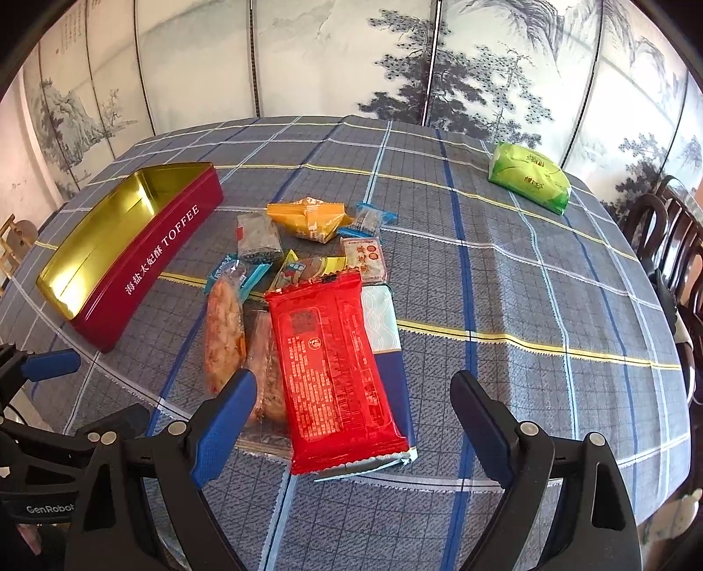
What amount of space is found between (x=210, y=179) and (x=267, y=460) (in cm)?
28.1

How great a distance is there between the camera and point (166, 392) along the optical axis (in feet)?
0.494

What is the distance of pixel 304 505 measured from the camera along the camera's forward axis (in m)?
0.118

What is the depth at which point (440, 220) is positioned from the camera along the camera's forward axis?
27.4 centimetres

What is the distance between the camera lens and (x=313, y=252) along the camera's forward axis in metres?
0.236

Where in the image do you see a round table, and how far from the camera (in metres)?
[527,307], 0.208 metres

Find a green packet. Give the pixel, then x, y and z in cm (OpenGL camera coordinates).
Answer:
[530, 177], at (25.8, 17.4, -30.3)

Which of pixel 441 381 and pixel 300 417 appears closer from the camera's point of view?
pixel 300 417

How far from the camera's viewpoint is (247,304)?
0.199 metres

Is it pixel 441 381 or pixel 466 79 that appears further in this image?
pixel 466 79

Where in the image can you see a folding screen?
(439, 57)

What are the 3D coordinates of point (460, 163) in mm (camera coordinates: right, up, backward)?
(176, 220, -378)

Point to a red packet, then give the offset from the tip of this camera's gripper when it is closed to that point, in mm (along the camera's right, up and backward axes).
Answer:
(332, 369), offset (-12, -1, -9)

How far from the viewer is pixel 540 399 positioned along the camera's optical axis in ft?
0.515

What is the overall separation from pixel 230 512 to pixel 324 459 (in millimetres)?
74

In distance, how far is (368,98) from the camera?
0.575m

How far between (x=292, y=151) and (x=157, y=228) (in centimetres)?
26.0

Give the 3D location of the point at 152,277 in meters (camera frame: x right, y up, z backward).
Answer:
(-0.191, 0.019, -0.205)

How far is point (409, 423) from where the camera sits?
5.27 inches

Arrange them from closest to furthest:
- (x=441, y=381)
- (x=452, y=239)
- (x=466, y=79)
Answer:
(x=441, y=381) < (x=452, y=239) < (x=466, y=79)

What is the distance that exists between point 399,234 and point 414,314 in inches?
3.67
